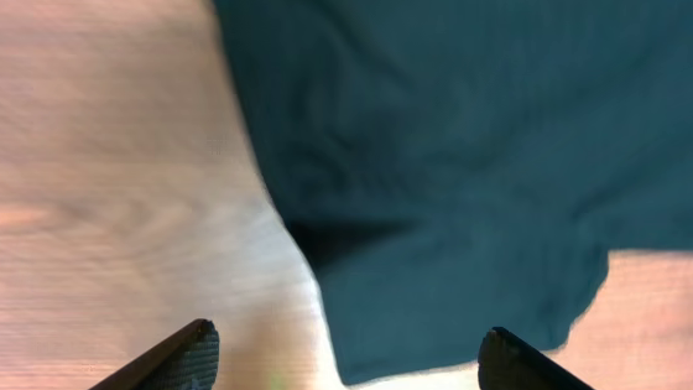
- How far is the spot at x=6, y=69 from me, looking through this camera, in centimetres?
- 18.5 cm
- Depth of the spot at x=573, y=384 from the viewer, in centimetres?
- 6.4 cm
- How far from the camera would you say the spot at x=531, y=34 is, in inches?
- 7.4 in
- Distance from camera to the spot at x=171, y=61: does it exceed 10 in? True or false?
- False
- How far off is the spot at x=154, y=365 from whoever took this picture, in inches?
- 2.7 in
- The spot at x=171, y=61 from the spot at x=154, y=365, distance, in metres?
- 0.157 m
